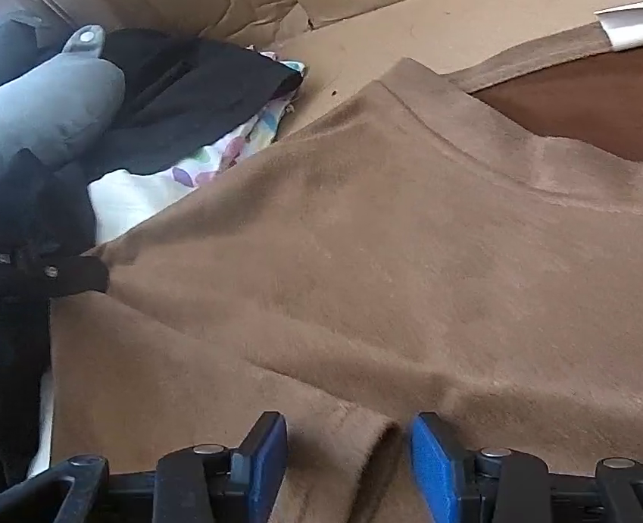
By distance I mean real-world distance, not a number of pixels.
the point at (538,155) → the point at (380,359) length: 8.4 cm.
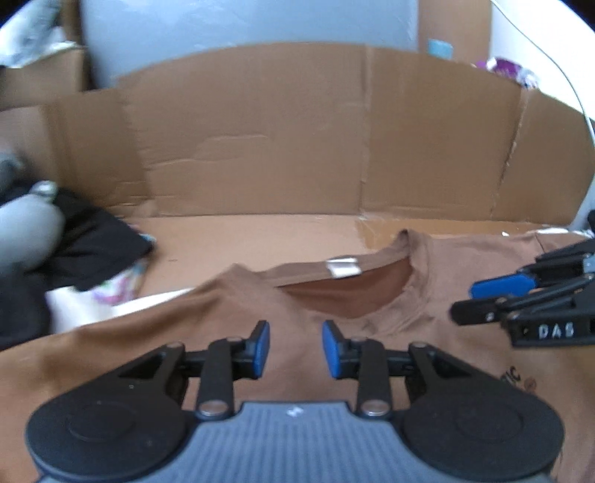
the point at (523,166) → the point at (454,248) length: 18.8 cm.
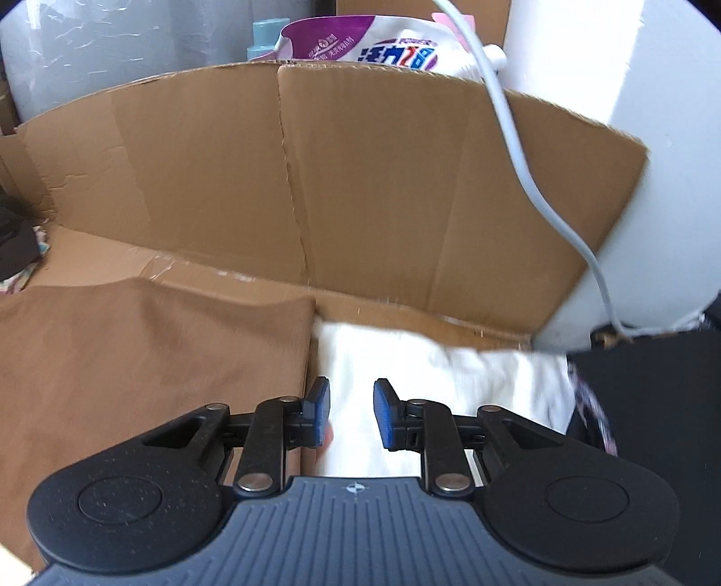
the point at (328,152) → the point at (612,406) length: 24.9 cm.
